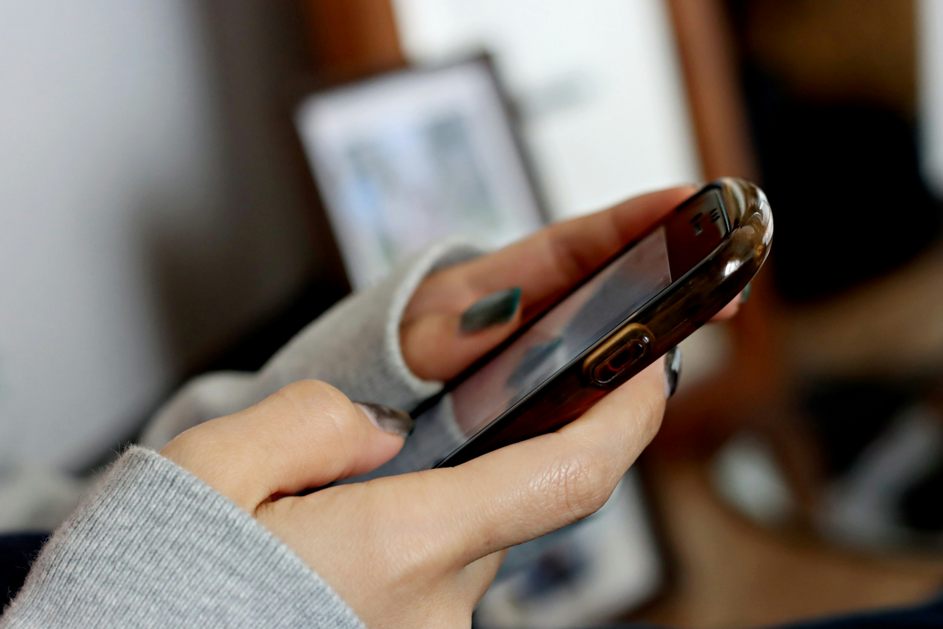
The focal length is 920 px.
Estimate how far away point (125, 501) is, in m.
0.164
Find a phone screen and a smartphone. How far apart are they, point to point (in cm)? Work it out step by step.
Phone screen: pixel (564, 335), depth ≈ 22.2 cm
Smartphone: pixel (597, 331), depth ≈ 20.6 cm
Difference across the image ≈ 0.6 cm
Depth difference = 22.2 − 20.6 = 1.6 cm
Distance = √(difference across the image² + depth difference²) = √(0.6² + 1.6²) = 1.7 cm
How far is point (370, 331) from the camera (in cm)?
24.7
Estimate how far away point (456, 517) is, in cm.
17.3
